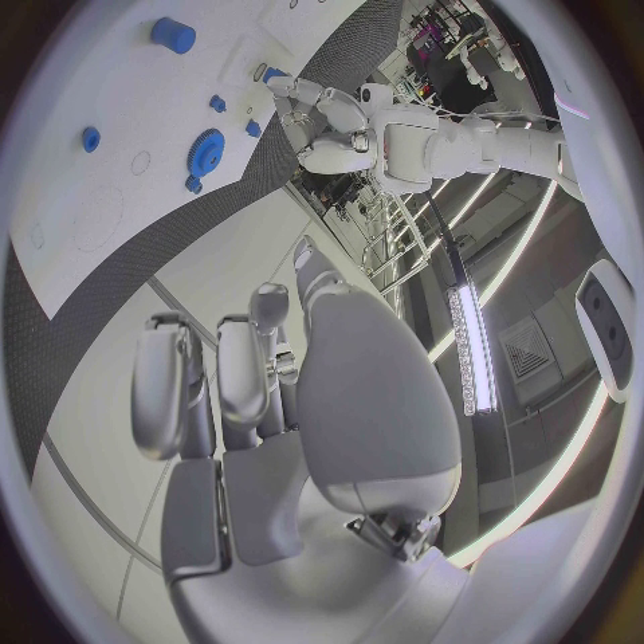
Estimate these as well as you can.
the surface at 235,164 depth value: 29 centimetres
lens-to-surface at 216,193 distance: 32 centimetres
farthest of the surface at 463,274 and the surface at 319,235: the surface at 319,235
